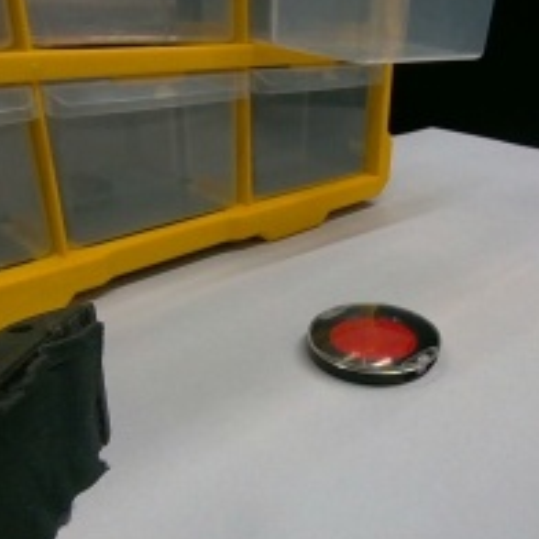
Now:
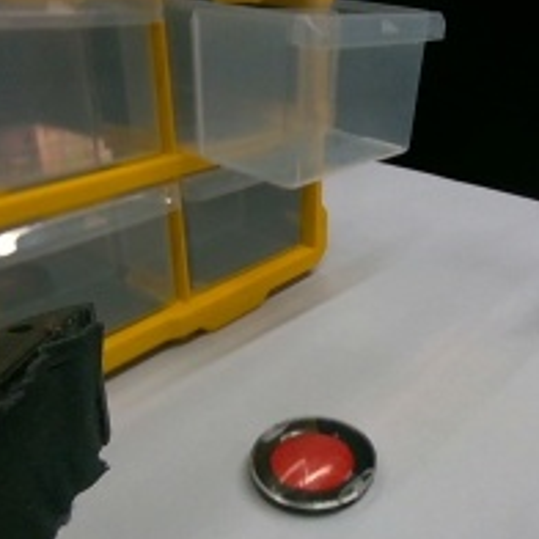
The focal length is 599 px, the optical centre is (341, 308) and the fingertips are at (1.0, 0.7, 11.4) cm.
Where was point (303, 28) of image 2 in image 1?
out of view
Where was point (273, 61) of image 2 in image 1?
out of view
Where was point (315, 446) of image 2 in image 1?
[377, 324]
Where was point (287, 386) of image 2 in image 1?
[345, 286]
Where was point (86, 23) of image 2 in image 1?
out of view
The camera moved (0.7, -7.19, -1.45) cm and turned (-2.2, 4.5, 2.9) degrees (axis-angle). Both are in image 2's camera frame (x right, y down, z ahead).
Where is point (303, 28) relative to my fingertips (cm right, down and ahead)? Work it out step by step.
Match in image 1: out of view, so can't triangulate
Depth by eye ≈ 25.8 cm
Right of the camera = (x - centre x) · depth / focal length = (303 - 341) · 25.8 / 599 = -1.6 cm
Down from the camera = (y - centre y) · depth / focal length = (28 - 308) · 25.8 / 599 = -12.1 cm
From the fingertips = (right, down, depth) - fingertips = (-1.6, -12.1, 25.8) - (1.0, 0.7, 11.4) = (-2.6, -12.8, 14.4) cm
Between the fingers? no
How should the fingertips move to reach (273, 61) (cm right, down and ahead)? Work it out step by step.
Match in image 1: out of view, so can't triangulate
Depth by eye ≈ 27.7 cm
Right of the camera = (x - centre x) · depth / focal length = (273 - 341) · 27.7 / 599 = -3.1 cm
Down from the camera = (y - centre y) · depth / focal length = (61 - 308) · 27.7 / 599 = -11.4 cm
From the fingertips = (right, down, depth) - fingertips = (-3.1, -11.4, 27.7) - (1.0, 0.7, 11.4) = (-4.1, -12.1, 16.3) cm
Between the fingers? no
